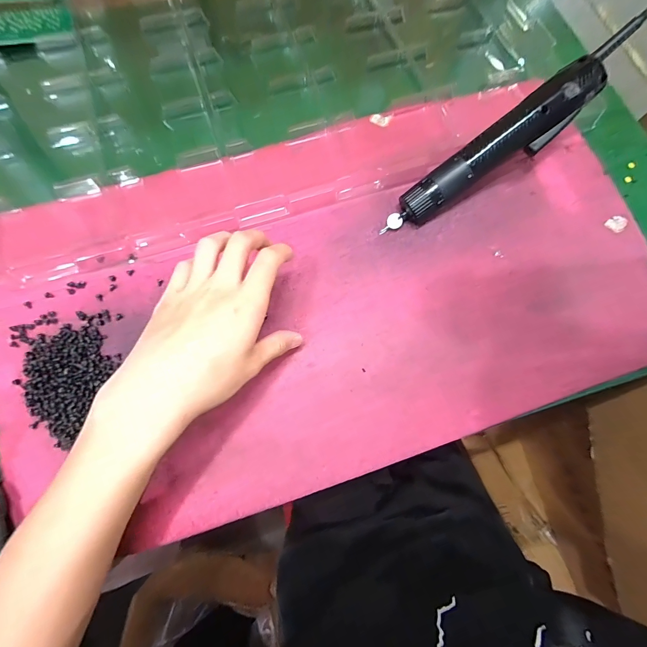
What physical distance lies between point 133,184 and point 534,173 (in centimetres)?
41.8

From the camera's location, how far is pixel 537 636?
0.988 ft

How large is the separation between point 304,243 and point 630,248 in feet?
1.056

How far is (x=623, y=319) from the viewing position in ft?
1.012

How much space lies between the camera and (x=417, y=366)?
30.0 cm

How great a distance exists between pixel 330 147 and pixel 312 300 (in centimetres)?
17.2

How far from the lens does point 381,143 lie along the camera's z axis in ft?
1.201

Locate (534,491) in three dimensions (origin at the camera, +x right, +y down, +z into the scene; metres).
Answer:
(0.470, 0.375, 0.756)

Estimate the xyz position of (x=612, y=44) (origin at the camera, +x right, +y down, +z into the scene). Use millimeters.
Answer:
(250, -241, 293)

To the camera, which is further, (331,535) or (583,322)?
(331,535)

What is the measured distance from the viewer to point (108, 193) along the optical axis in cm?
34.0

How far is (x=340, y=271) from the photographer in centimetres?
32.2

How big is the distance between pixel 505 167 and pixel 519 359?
0.675 ft

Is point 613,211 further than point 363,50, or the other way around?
point 363,50

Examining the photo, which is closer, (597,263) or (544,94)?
(544,94)

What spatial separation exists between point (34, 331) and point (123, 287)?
0.268ft

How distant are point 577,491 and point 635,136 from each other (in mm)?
605

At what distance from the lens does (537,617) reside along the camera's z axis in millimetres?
313

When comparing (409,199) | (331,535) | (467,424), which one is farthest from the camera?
(331,535)

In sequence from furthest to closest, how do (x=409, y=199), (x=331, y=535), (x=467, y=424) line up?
(x=331, y=535), (x=409, y=199), (x=467, y=424)

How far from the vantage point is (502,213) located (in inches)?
13.65

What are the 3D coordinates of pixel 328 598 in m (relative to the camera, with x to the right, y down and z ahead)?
(0.005, 0.278, 0.342)

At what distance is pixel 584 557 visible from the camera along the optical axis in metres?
0.664
